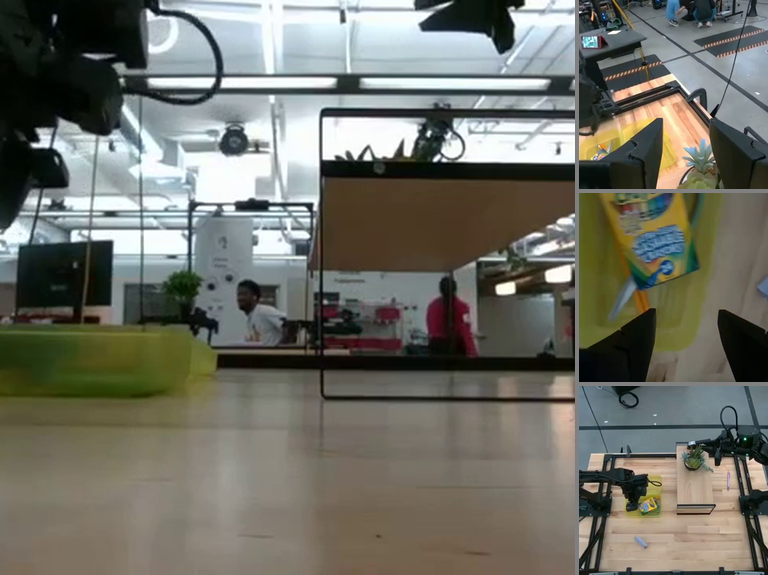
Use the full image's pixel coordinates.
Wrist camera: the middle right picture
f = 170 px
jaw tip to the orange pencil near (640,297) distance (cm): 11.4
